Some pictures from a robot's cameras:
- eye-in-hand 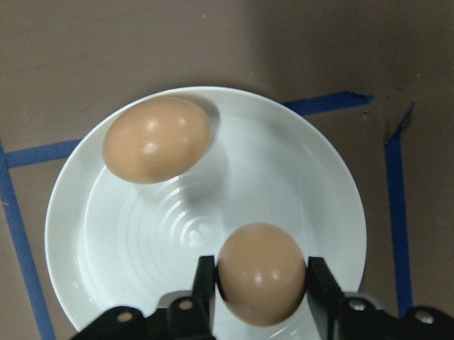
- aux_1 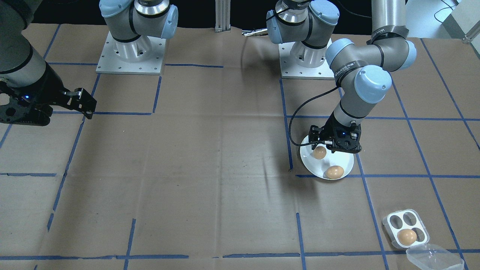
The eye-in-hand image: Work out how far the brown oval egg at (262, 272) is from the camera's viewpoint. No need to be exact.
128 millimetres
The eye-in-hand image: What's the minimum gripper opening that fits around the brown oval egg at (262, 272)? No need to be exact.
36 millimetres
